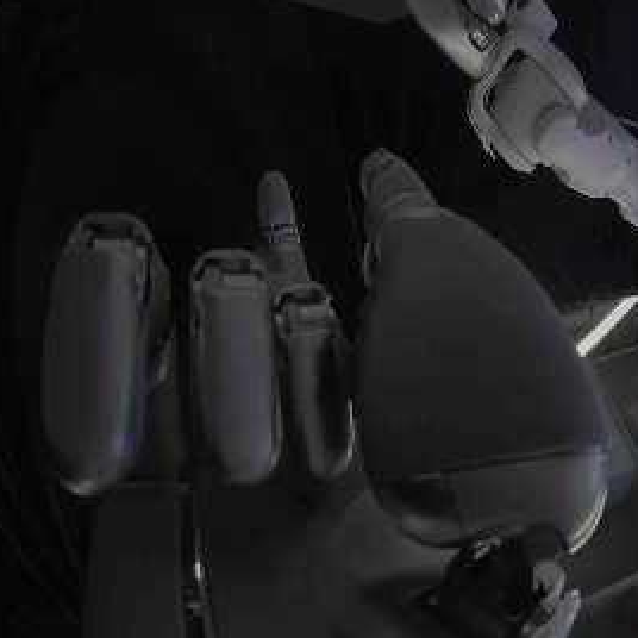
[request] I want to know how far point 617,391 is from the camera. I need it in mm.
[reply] 1901 mm
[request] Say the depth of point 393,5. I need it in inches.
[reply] 22.4 in
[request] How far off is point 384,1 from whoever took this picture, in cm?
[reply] 52.4 cm
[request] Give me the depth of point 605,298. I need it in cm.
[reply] 106.7 cm
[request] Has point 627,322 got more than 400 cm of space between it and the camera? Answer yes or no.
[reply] no
